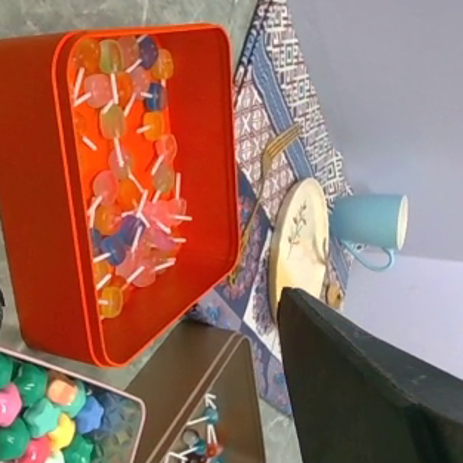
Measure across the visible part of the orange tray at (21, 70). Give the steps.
Actual size ~ 20.5 cm
Edge pixels: (101, 30), (119, 366)
Size in pixels = sqrt((119 - 101)**2 + (366 - 30)**2) = 336 px
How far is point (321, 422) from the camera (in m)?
0.110
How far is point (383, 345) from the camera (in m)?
0.103
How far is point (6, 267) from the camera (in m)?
0.326
